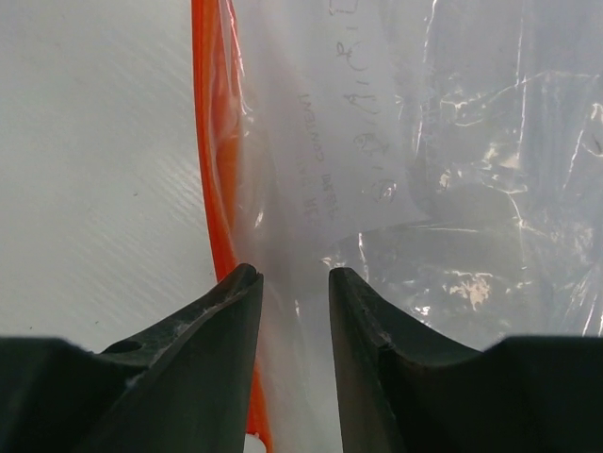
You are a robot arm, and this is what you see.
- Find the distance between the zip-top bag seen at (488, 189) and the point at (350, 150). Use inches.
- 2.3 inches
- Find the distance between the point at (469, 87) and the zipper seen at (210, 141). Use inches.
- 4.0 inches
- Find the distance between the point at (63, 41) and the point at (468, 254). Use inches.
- 7.1 inches
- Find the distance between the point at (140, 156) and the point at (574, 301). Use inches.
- 7.7 inches
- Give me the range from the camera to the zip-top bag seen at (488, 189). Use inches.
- 6.5 inches
